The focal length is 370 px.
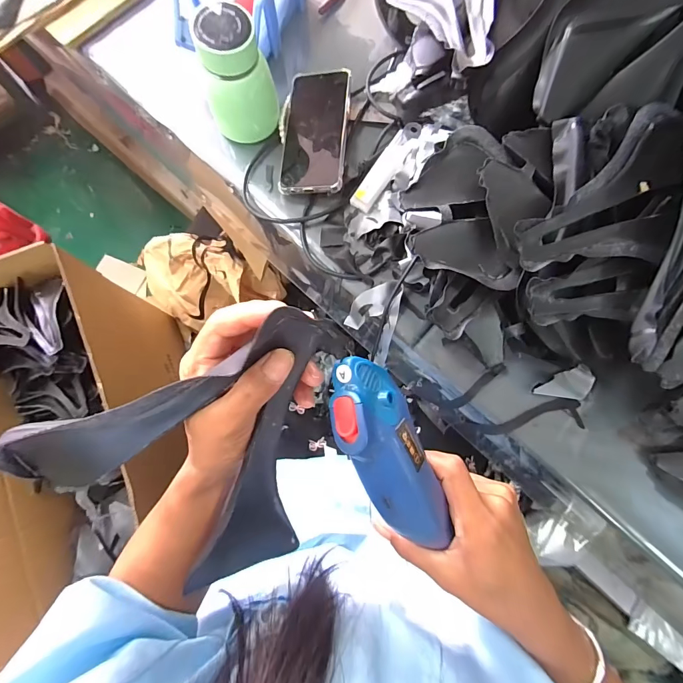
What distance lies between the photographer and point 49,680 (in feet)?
0.65

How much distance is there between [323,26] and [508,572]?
0.68m

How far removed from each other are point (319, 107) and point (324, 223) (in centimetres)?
14.4

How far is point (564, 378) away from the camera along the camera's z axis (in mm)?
414

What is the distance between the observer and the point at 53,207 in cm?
144.3

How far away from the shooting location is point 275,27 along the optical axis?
1.570 ft

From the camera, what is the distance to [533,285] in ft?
1.09

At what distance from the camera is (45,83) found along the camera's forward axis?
4.548 feet

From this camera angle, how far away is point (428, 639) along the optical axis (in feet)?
0.87

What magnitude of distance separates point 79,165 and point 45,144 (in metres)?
0.22

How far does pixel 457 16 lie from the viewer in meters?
0.42

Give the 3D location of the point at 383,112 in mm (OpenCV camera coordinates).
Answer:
(53, -292, 475)

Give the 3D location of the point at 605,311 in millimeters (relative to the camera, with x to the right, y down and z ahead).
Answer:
(249, -29, 351)

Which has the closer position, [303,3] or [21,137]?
[303,3]

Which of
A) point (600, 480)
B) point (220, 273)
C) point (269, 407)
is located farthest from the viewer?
point (220, 273)

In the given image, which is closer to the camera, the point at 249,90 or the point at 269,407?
the point at 269,407

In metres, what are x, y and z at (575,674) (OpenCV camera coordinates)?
(0.155, 0.221, 0.247)

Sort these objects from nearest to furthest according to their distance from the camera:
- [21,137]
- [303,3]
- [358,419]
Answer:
[358,419], [303,3], [21,137]

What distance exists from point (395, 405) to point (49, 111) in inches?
80.59

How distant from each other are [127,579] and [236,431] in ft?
0.56

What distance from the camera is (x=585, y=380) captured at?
0.41 metres

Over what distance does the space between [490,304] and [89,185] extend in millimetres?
1650

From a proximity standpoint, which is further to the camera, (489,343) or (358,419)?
(489,343)
